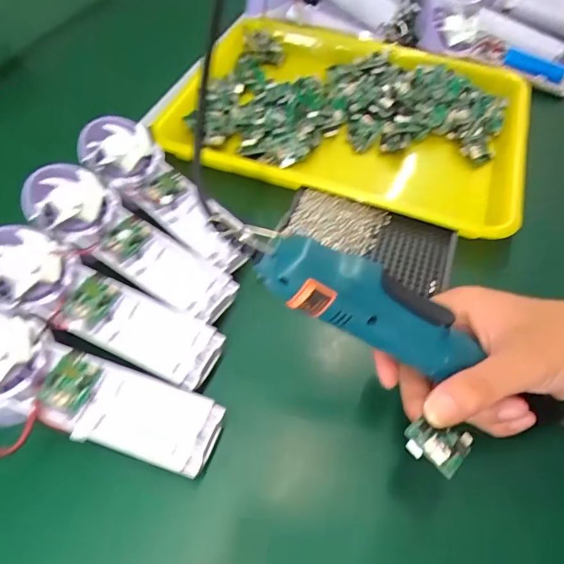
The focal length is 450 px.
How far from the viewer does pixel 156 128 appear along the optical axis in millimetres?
404

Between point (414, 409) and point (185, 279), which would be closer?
point (414, 409)

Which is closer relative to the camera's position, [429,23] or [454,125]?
[454,125]

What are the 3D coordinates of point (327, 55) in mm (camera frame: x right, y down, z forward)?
(58, -288, 575)

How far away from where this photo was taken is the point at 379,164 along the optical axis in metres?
0.435

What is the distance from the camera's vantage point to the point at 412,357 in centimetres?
25.7

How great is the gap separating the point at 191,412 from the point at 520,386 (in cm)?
18.5

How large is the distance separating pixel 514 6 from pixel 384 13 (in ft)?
0.538

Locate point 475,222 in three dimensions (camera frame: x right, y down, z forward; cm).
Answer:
(15.6, -4.8, 36.6)

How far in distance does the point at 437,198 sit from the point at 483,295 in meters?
0.133

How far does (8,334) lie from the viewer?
0.278 m

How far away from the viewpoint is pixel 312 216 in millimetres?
374

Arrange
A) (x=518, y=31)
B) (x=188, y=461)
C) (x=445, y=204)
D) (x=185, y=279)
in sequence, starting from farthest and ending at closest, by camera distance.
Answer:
(x=518, y=31) → (x=445, y=204) → (x=185, y=279) → (x=188, y=461)

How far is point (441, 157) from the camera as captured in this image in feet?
1.450

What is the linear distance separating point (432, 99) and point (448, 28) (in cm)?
10.1

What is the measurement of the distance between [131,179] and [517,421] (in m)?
0.327

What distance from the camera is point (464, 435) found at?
0.237 m

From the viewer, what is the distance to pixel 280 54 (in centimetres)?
51.2

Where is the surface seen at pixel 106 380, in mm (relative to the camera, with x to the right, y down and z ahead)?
(-109, 61, 281)

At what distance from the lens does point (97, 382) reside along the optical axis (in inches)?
11.02

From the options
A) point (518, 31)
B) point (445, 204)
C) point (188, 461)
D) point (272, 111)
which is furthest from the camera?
point (518, 31)

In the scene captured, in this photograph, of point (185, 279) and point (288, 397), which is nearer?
point (185, 279)

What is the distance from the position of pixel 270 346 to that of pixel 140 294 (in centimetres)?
14.8
